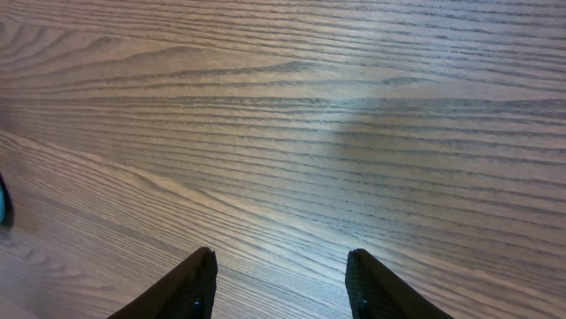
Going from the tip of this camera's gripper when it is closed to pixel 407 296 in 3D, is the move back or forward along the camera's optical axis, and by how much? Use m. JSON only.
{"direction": "back", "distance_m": 0.033}

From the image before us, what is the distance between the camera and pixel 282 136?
0.728ft

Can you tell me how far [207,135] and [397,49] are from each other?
6.23 inches

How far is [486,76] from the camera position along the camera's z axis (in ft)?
0.553

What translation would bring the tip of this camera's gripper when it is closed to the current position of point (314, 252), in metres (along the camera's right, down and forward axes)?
(0.028, 0.043, 0.142)

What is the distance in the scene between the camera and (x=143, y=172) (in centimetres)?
28.0

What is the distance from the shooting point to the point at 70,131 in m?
0.302

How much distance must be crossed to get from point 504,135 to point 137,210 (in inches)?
12.47

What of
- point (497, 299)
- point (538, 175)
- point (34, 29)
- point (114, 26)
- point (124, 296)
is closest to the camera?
point (538, 175)

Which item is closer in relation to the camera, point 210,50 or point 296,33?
point 296,33

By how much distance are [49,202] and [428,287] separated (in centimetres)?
41.4

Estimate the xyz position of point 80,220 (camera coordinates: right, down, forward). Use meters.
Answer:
(-0.234, 0.072, 0.332)

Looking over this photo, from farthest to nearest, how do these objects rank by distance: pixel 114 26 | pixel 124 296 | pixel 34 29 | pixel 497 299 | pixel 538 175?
pixel 124 296, pixel 34 29, pixel 114 26, pixel 497 299, pixel 538 175

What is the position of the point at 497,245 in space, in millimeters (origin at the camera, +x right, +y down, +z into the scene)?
(144, 57, 188)

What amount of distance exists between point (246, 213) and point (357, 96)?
0.134 m

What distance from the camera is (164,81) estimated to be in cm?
24.7

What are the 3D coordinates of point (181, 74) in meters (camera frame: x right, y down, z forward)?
(-0.082, -0.070, 0.239)

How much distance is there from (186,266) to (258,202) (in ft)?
0.548

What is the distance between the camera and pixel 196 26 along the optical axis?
0.224 meters

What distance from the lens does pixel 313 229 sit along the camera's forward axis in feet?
0.761

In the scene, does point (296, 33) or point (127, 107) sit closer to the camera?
point (296, 33)

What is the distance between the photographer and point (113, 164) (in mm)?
292

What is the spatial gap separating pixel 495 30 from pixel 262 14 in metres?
0.145

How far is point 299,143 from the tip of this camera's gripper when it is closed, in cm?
13.3

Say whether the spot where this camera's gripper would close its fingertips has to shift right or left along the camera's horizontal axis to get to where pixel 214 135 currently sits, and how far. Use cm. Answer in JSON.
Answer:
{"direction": "left", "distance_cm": 5.5}

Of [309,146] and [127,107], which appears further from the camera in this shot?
[127,107]

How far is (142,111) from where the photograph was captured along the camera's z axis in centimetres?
26.2
